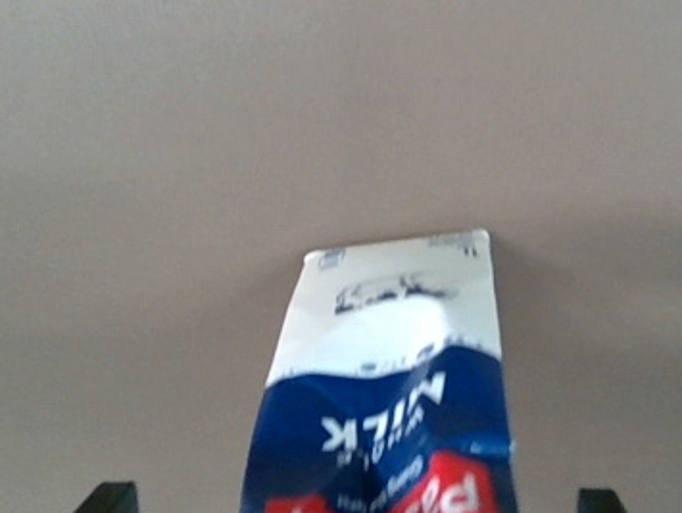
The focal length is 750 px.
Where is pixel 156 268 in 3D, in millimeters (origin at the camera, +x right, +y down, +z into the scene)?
(-77, 5, 322)

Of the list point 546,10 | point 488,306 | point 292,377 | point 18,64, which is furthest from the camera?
point 18,64

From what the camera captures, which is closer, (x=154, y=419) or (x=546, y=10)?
(x=546, y=10)

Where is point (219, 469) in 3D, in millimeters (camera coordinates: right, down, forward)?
(-53, 95, 343)

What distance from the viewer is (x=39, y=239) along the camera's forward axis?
0.326 m

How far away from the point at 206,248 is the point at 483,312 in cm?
15.2

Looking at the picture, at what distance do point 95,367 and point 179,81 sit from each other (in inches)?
5.16

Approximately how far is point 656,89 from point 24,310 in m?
0.279

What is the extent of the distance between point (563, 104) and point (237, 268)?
5.86 inches

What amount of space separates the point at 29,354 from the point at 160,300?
2.59 inches

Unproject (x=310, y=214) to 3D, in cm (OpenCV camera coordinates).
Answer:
(-1.2, -1.7, 30.7)

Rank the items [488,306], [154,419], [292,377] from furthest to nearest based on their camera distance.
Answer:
[154,419] > [488,306] > [292,377]

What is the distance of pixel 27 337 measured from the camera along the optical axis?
0.338m

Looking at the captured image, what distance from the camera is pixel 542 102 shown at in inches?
11.13

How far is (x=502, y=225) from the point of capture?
29.7 centimetres

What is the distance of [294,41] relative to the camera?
0.290m

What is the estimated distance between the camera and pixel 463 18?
0.279 meters

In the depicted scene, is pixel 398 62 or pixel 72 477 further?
pixel 72 477

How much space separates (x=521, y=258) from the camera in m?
0.299

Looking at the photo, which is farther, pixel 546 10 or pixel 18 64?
pixel 18 64

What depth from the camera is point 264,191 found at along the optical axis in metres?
0.307

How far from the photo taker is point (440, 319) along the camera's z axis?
0.607ft

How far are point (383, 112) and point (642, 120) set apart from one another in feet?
0.334
